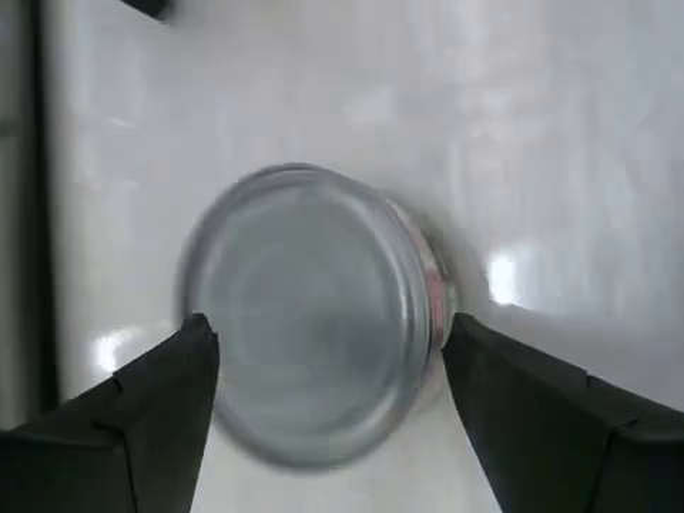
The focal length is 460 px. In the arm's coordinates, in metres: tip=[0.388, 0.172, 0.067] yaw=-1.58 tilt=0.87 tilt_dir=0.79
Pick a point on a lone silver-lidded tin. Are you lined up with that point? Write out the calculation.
Lone silver-lidded tin: at (312, 328)
Spot straight below the gripper: (354, 342)
Gap right in the image: about -0.012 m
Gap up in the image: about 0.004 m
Image right, in the arm's axes = (cos(yaw), sin(yaw)) = (cos(-1.58), sin(-1.58)) = (-0.009, -1.000)
Image up, in the arm's axes = (-sin(yaw), cos(yaw)) = (1.000, -0.009)
Move = gap right * image right + gap up * image up = -0.012 * (-0.009, -1.000) + 0.004 * (1.000, -0.009) = (0.004, 0.012) m
Target = tip + move = (0.388, 0.172) + (0.004, 0.012) = (0.392, 0.184) m
Distance to move = sqrt(0.004^2 + 0.012^2) = 0.013 m
Lined up (within 0.02 m)? 0.013 < 0.02, so yes
